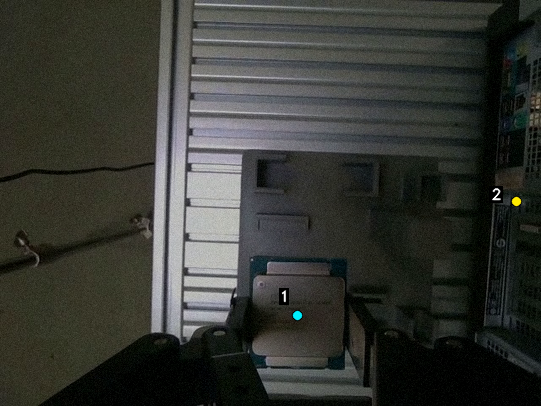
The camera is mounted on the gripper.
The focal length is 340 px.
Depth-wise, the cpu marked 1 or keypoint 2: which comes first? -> The cpu marked 1
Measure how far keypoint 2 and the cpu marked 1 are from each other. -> 31.6 centimetres
